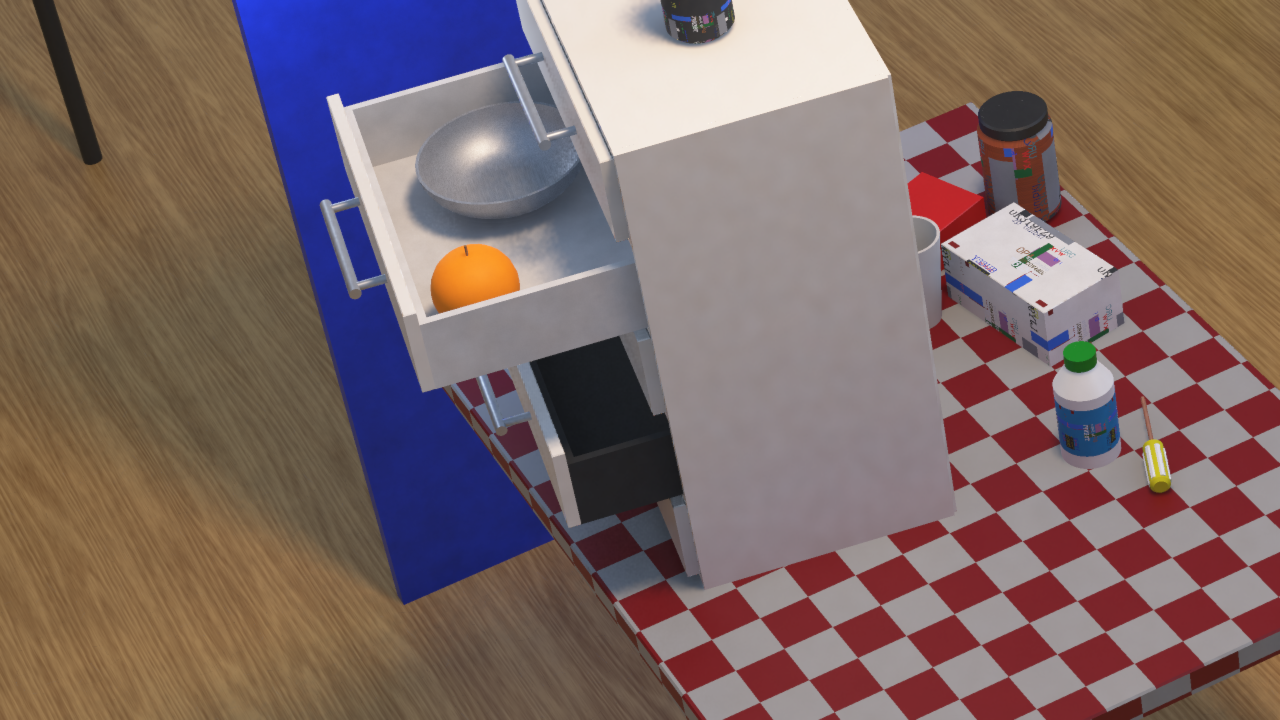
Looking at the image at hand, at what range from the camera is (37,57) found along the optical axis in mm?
5549

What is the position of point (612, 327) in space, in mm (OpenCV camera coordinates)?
(-24, -28, 3240)

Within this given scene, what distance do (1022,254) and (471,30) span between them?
0.753 m

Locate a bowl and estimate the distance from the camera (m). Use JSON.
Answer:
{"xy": [496, 162], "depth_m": 3.471}

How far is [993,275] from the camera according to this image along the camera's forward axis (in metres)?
3.604

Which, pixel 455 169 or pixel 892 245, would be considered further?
pixel 455 169

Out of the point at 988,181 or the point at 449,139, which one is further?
the point at 988,181

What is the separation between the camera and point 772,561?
11.225 feet

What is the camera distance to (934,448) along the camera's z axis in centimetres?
339.1

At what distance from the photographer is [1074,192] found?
4862mm

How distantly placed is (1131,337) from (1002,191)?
0.228 m

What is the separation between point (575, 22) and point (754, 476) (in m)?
0.438

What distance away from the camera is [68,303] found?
5.044m

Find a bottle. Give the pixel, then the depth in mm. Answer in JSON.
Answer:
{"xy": [1086, 409], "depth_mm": 3419}

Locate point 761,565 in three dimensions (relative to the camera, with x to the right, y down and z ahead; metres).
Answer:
(0.111, 0.188, 3.421)

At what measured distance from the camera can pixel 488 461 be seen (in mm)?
4387

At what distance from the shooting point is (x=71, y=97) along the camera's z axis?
17.150ft

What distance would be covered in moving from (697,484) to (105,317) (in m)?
1.834

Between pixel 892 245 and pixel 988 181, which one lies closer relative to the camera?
pixel 892 245
